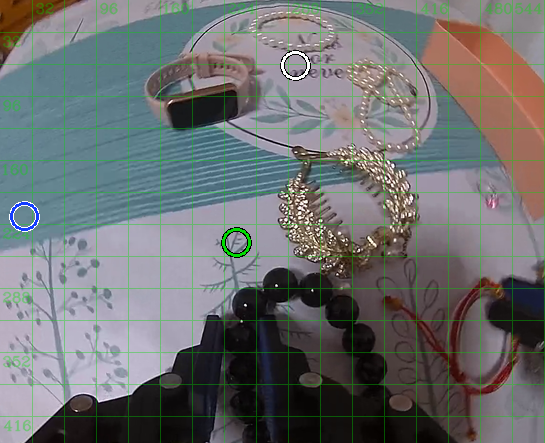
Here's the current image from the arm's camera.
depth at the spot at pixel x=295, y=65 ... 199 mm
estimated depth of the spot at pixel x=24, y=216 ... 141 mm
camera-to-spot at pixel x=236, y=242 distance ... 143 mm
